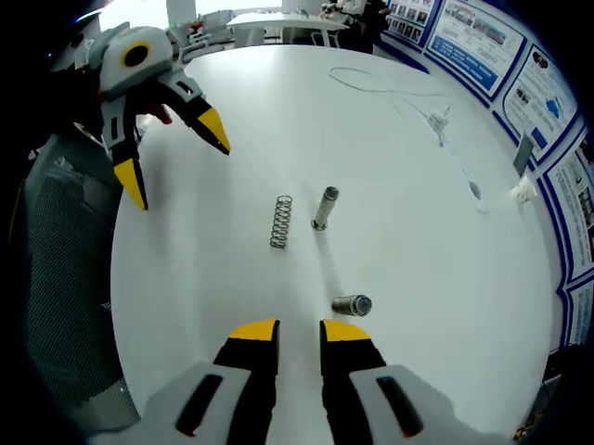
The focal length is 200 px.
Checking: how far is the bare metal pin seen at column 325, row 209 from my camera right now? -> approx. 15.9 centimetres
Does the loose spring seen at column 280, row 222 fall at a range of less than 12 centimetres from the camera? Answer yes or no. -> no
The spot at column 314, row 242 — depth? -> approx. 18.9 centimetres
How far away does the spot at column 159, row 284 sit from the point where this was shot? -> approx. 15.4 centimetres
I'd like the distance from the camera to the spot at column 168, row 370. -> approx. 12.0 centimetres
